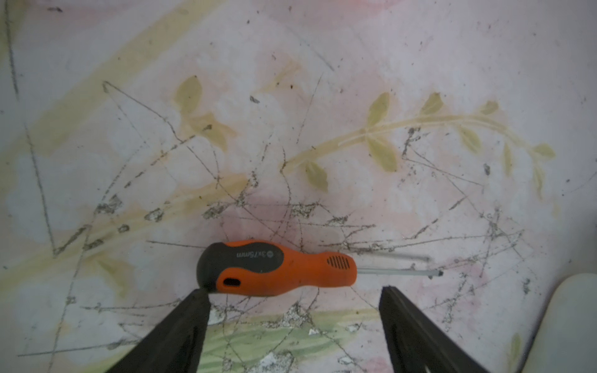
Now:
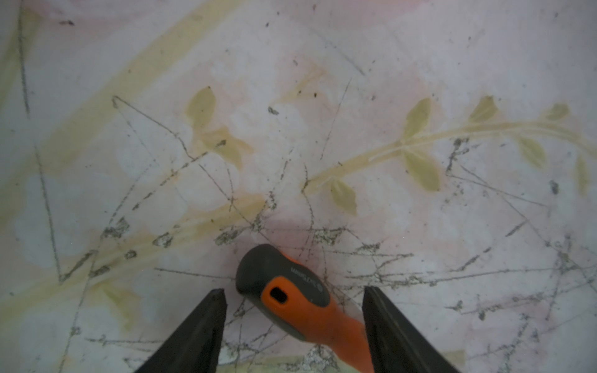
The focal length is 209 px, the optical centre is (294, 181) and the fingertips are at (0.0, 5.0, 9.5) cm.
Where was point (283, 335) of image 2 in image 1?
[265, 297]
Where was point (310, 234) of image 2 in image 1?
[288, 209]
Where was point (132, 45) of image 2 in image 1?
[121, 34]
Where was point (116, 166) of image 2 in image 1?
[107, 147]
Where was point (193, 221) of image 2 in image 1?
[182, 197]
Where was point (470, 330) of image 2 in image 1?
[421, 287]
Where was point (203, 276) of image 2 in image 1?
[193, 247]
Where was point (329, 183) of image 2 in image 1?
[304, 165]
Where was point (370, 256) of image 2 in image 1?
[339, 227]
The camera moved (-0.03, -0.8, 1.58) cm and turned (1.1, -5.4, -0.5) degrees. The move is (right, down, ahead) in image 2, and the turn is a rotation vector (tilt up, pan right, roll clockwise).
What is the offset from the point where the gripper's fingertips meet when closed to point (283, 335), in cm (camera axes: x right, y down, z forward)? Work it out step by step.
In image 1: (265, 297)
Lens distortion: small
Without the rotation = (265, 297) rotated by (-1.1, 5.4, 0.5) degrees = (284, 301)
Disparity in y = 301 − 335 = -34 px
Pixels from centre = 301 − 181 = 120 px
Depth = (focal length × move down − pixels from centre × move ahead) / disparity = (209 × (-0.8) − 120 × 1.58) / (-34) = (-167.2 − 189.6) / (-34) = -356.8 / (-34) = 10.5 cm
Right of the camera ≈ -0.5 cm
Down from the camera ≈ 7.2 cm
Offset = (right, down, depth) − fingertips = (-0.5, 7.2, 10.5) − (0.0, 5.0, 9.5) = (-0.5, 2.2, 1.0) cm
Between the fingers? no
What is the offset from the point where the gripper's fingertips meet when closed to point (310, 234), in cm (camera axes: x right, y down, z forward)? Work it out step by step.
In image 1: (288, 209)
Lens distortion: small
Without the rotation = (288, 209) rotated by (-1.1, 5.4, 0.5) degrees = (307, 213)
Disparity in y = 213 − 234 = -21 px
Pixels from centre = 213 − 181 = 32 px
Depth = (focal length × move down − pixels from centre × move ahead) / disparity = (209 × (-0.8) − 32 × 1.58) / (-21) = (-167.2 − 50.56) / (-21) = -217.76 / (-21) = 10.4 cm
Right of the camera = (x − centre x) × depth / focal length = (310 − 294) × 10.4 / 209 = 0.8 cm
Down from the camera = (y − centre y) × depth / focal length = (234 − 181) × 10.4 / 209 = 2.6 cm
Offset = (right, down, depth) − fingertips = (0.8, 2.6, 10.4) − (0.0, 5.0, 9.5) = (0.8, -2.4, 0.9) cm
Between the fingers? no
